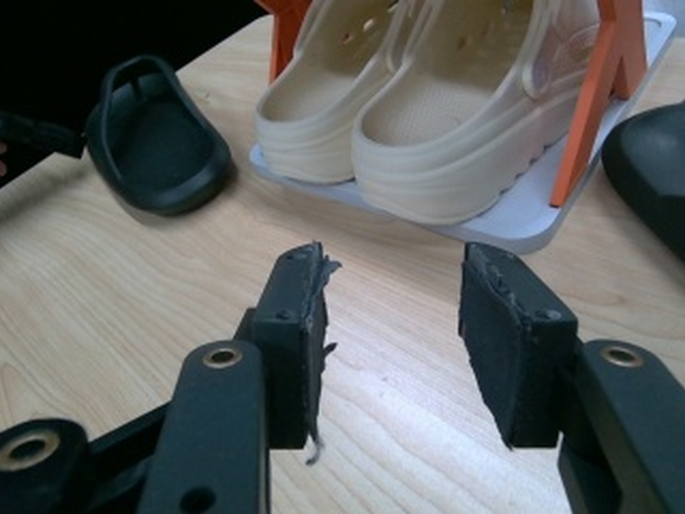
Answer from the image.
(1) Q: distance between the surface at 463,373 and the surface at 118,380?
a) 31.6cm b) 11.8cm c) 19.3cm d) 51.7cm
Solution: c
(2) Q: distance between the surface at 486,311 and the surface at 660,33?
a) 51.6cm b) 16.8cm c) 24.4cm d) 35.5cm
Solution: d
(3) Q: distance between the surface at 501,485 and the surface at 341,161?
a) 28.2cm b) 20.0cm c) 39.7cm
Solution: b
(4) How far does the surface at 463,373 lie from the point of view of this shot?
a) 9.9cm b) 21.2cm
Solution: b
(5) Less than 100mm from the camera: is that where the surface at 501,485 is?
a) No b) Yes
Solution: a
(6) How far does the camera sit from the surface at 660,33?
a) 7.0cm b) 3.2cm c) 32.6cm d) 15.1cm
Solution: c
